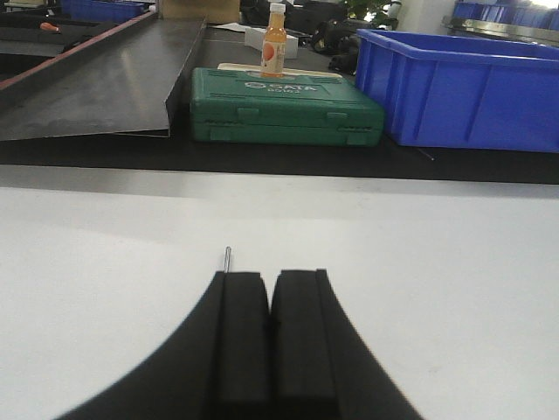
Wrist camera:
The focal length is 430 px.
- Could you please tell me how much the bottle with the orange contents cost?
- Can't tell from the photo
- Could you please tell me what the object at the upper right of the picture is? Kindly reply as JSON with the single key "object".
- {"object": "blue plastic bin"}
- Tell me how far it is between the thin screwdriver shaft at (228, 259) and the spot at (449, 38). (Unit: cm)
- 84.5 centimeters.
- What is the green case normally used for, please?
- Storing and carrying tools
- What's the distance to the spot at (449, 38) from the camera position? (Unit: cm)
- 104.0 centimeters.
